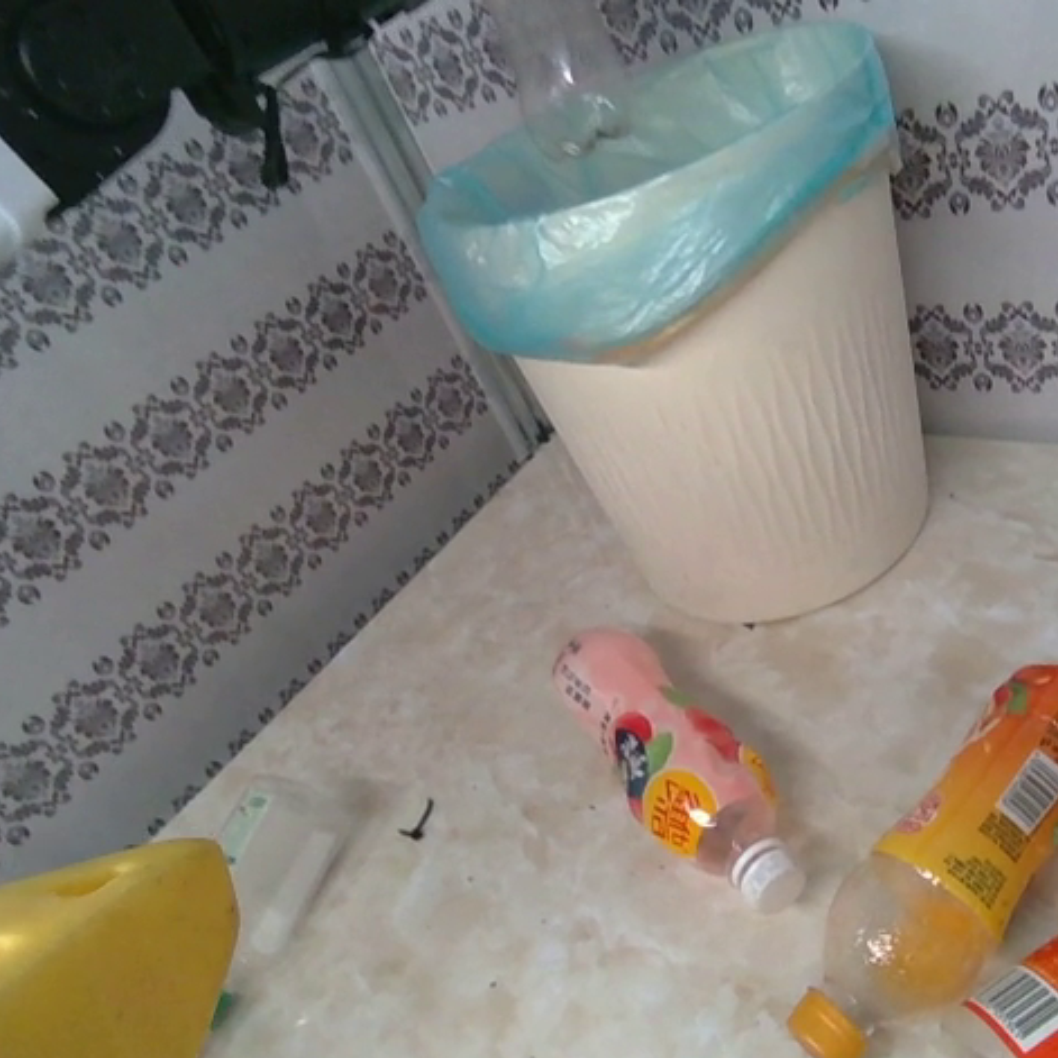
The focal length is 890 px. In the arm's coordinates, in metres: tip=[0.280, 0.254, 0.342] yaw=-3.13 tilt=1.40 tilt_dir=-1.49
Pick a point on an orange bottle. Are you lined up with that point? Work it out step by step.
Orange bottle: pixel (982, 832)
Going straight down, the gripper lands: below the picture
Error right in the picture ≈ 0.050 m
Error up in the picture ≈ 0.172 m
Picture right, in the arm's axes = (cos(yaw), sin(yaw)) = (cos(-3.13), sin(-3.13)) = (-1.000, -0.012)
Picture up, in the arm's axes = (-sin(yaw), cos(yaw)) = (0.012, -1.000)
Move = error right × picture right + error up × picture up = 0.050 × (-1.000, -0.012) + 0.172 × (0.012, -1.000) = (-0.048, -0.173) m
New position = tip + move = (0.280, 0.254) + (-0.048, -0.173) = (0.232, 0.081) m
Length of the move = √((-0.048)² + (-0.173)²) = 0.180 m
Lined up (within 0.02 m)? 0.180 ≥ 0.02, so no
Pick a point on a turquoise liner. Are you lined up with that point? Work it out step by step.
Turquoise liner: pixel (668, 180)
Going straight down, the gripper lands: below the picture
Error right in the picture ≈ 0.004 m
Error up in the picture ≈ 0.359 m
Picture right, in the arm's axes = (cos(yaw), sin(yaw)) = (cos(-3.13), sin(-3.13)) = (-1.000, -0.012)
Picture up, in the arm's axes = (-sin(yaw), cos(yaw)) = (0.012, -1.000)
Move = error right × picture right + error up × picture up = 0.004 × (-1.000, -0.012) + 0.359 × (0.012, -1.000) = (0.000, -0.359) m
New position = tip + move = (0.280, 0.254) + (0.000, -0.359) = (0.280, -0.105) m
Length of the move = √(0.000² + (-0.359)²) = 0.359 m
Lined up (within 0.02 m)? 0.359 ≥ 0.02, so no
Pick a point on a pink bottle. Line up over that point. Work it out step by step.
Pink bottle: pixel (668, 764)
Going straight down, the gripper lands: below the picture
Error right in the picture ≈ -0.084 m
Error up in the picture ≈ 0.242 m
Picture right, in the arm's axes = (cos(yaw), sin(yaw)) = (cos(-3.13), sin(-3.13)) = (-1.000, -0.012)
Picture up, in the arm's axes = (-sin(yaw), cos(yaw)) = (0.012, -1.000)
Move = error right × picture right + error up × picture up = -0.084 × (-1.000, -0.012) + 0.242 × (0.012, -1.000) = (0.087, -0.241) m
New position = tip + move = (0.280, 0.254) + (0.087, -0.241) = (0.367, 0.013) m
Length of the move = √(0.087² + (-0.241)²) = 0.256 m
Already lined up (within 0.02 m)? 0.256 ≥ 0.02, so no
